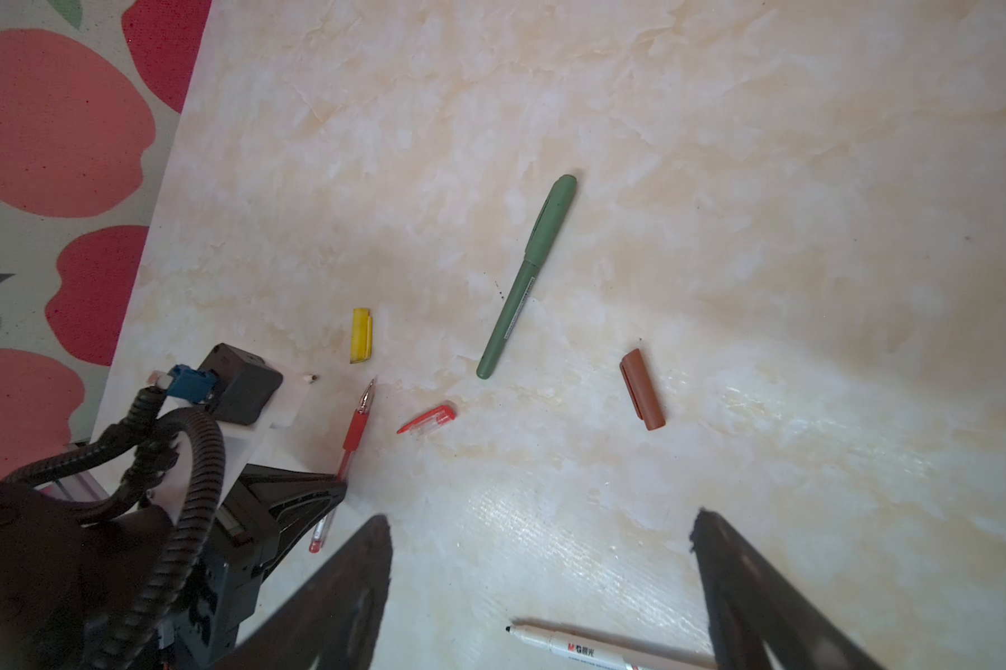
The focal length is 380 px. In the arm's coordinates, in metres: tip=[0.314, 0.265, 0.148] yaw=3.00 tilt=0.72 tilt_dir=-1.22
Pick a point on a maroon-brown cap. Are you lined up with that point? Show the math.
Maroon-brown cap: pixel (635, 373)
Going straight down, the gripper lands at: (631, 452)
Gap right in the image ≈ 0.006 m
Gap up in the image ≈ 0.042 m
Image right, in the arm's axes = (cos(yaw), sin(yaw)) = (cos(3.00), sin(3.00)) = (-0.990, 0.141)
Image up, in the arm's axes = (-sin(yaw), cos(yaw)) = (-0.141, -0.990)
Move = gap right × image right + gap up × image up = 0.006 × (-0.990, 0.141) + 0.042 × (-0.141, -0.990) = (-0.012, -0.041) m
Goal = tip + move = (0.314, 0.265) + (-0.012, -0.041) = (0.302, 0.224) m
Length of the move = √((-0.012)² + (-0.041)²) = 0.043 m
Lined up (within 0.02 m)? 0.043 ≥ 0.02, so no
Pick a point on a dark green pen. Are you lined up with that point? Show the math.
Dark green pen: pixel (557, 201)
Going straight down, the gripper lands at: (631, 452)
Gap right in the image ≈ -0.041 m
Gap up in the image ≈ 0.147 m
Image right, in the arm's axes = (cos(yaw), sin(yaw)) = (cos(3.00), sin(3.00)) = (-0.990, 0.141)
Image up, in the arm's axes = (-sin(yaw), cos(yaw)) = (-0.141, -0.990)
Move = gap right × image right + gap up × image up = -0.041 × (-0.990, 0.141) + 0.147 × (-0.141, -0.990) = (0.020, -0.151) m
Goal = tip + move = (0.314, 0.265) + (0.020, -0.151) = (0.334, 0.114) m
Length of the move = √(0.020² + (-0.151)²) = 0.152 m
Lined up (within 0.02 m)? 0.152 ≥ 0.02, so no
